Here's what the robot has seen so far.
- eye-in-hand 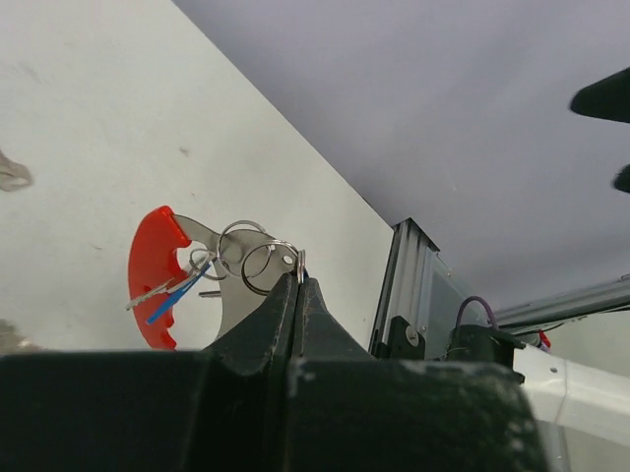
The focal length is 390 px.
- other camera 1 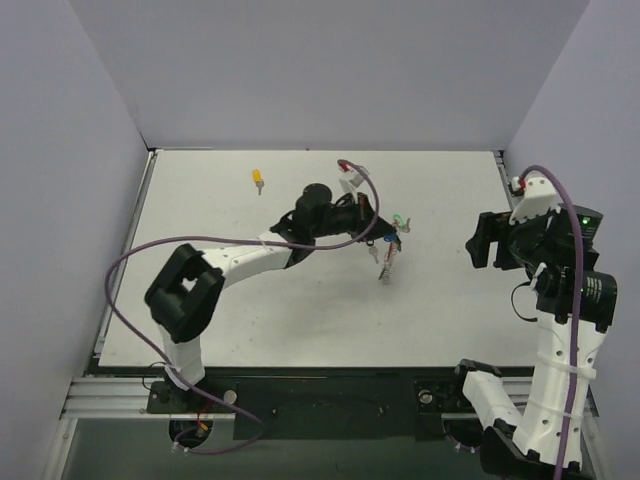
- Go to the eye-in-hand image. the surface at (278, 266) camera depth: 15 cm
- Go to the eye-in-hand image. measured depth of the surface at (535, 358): 38 cm
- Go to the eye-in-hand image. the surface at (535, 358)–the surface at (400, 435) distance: 43 cm
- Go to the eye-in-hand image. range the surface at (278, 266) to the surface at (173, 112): 34 cm
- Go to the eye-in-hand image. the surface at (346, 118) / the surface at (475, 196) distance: 24 cm
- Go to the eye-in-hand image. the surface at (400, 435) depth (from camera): 3 cm
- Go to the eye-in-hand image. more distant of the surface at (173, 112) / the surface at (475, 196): the surface at (475, 196)
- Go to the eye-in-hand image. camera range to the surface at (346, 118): 59 cm
